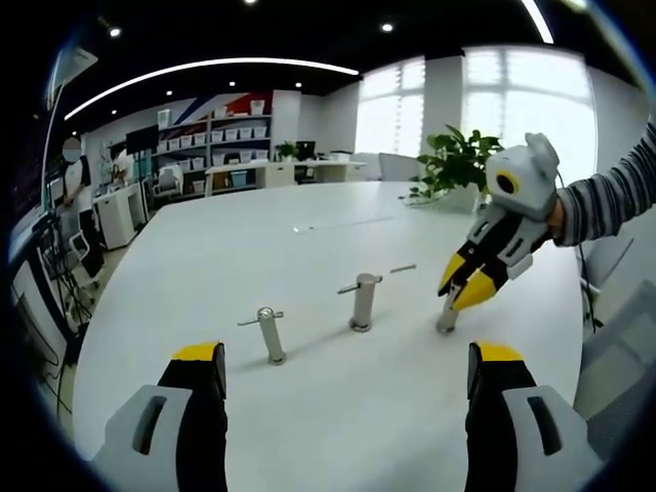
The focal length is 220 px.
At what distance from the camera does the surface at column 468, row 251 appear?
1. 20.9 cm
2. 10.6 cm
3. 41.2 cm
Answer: 1.
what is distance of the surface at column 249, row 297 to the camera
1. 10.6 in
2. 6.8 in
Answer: 1.
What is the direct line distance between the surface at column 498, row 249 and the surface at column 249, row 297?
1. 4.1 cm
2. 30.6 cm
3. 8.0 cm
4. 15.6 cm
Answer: 2.
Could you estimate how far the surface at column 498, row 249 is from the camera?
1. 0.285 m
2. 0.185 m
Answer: 2.
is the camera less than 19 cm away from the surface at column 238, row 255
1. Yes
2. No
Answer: 2.
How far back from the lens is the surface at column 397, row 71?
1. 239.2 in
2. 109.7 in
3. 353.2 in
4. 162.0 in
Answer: 2.
